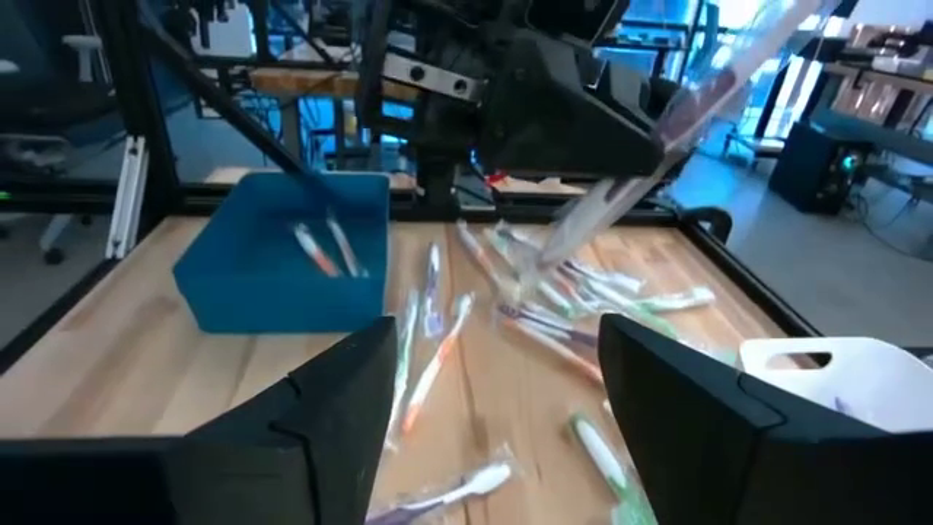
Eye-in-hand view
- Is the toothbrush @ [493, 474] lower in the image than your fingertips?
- yes
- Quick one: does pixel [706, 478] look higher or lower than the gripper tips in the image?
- lower
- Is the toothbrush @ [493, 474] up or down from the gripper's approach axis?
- down
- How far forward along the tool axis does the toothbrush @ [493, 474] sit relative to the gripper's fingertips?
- 6.1 in
